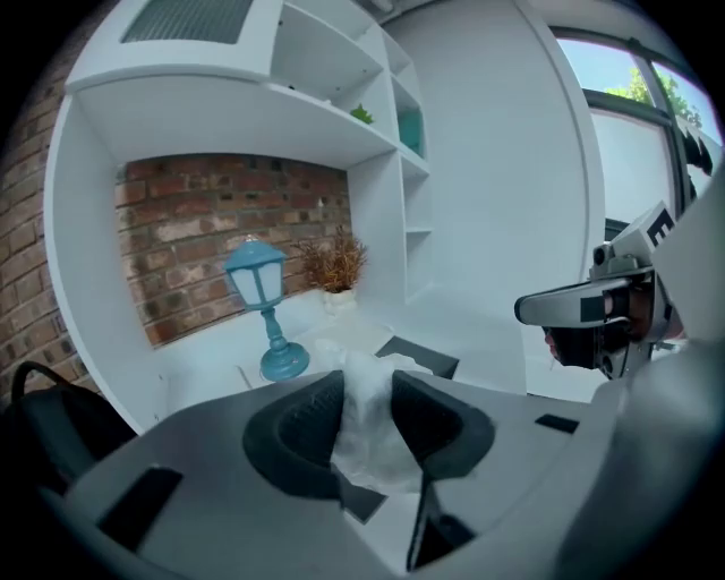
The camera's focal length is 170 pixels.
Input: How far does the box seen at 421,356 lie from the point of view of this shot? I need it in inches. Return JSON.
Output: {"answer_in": 10.5}
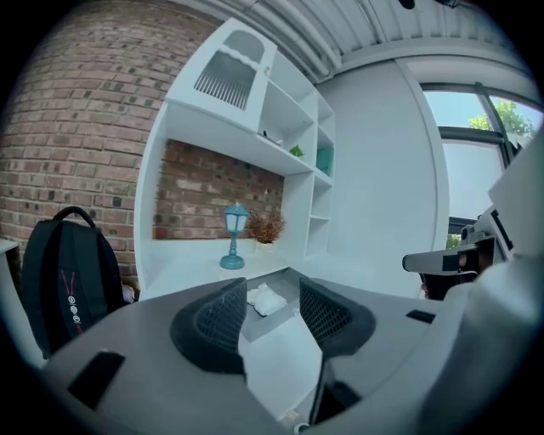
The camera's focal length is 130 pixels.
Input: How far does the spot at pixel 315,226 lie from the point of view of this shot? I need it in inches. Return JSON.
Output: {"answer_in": 36.5}
